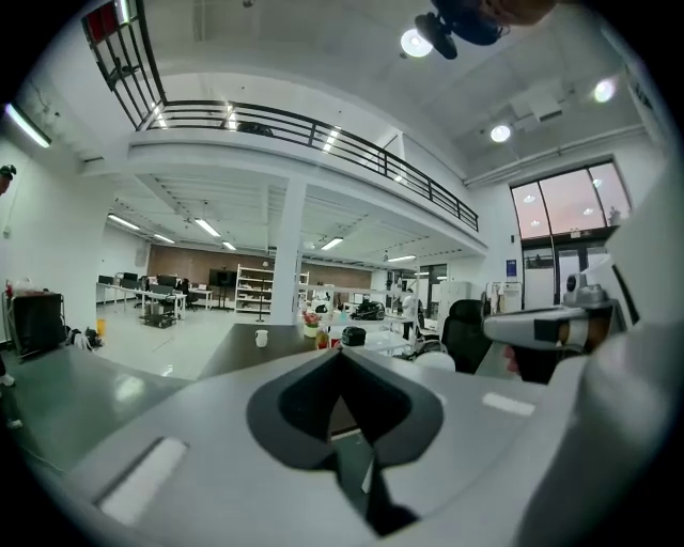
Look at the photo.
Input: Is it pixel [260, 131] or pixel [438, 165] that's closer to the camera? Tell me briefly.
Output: Pixel [260, 131], it seems.
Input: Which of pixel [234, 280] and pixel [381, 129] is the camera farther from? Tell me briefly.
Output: Pixel [234, 280], I'd say.
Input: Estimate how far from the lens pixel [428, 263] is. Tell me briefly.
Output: 18.4 ft.
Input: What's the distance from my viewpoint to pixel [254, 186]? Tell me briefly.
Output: Roughly 6.8 ft from the viewpoint.
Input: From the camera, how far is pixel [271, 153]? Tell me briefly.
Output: The depth is 4.9 ft.
